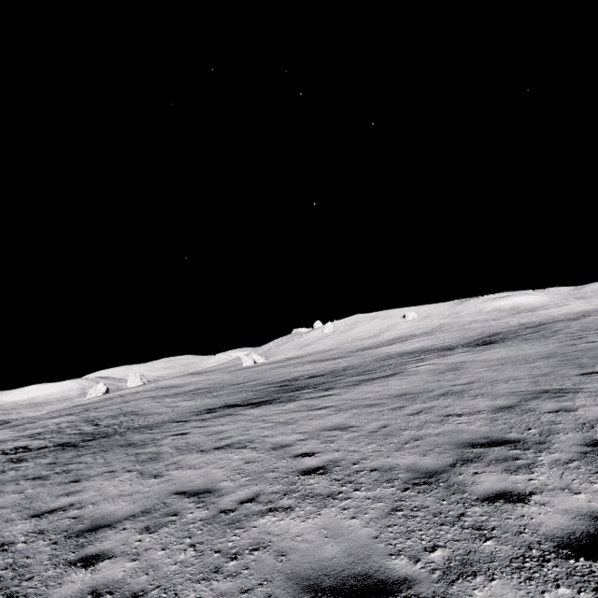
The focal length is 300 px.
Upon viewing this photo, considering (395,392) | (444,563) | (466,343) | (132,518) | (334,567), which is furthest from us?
(466,343)

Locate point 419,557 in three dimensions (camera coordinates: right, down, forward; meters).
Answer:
(1.28, 2.74, 3.18)

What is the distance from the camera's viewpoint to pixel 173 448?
9.99 m

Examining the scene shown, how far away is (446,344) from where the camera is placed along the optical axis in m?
32.8

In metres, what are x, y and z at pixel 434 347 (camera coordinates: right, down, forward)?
(14.59, 5.20, 32.31)

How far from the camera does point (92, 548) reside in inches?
181

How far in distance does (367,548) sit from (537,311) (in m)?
67.8

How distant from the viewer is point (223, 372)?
209 ft

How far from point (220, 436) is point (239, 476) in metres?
4.28

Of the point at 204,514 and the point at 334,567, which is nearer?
the point at 334,567

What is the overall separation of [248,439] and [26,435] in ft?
70.3

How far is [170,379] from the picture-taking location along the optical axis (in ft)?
217

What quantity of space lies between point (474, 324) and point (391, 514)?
58517 mm

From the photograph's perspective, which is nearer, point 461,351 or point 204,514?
point 204,514

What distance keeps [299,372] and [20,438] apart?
23163mm

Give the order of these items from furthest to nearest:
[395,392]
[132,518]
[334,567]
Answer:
[395,392]
[132,518]
[334,567]

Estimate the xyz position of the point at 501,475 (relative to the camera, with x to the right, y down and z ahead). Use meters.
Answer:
(3.03, 2.64, 4.48)

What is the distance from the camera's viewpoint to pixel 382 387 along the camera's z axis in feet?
45.7

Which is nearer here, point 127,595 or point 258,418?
point 127,595

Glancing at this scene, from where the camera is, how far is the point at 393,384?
1410cm

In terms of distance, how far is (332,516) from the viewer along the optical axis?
425cm

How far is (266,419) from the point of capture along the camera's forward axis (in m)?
11.8

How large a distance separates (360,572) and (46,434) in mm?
25070
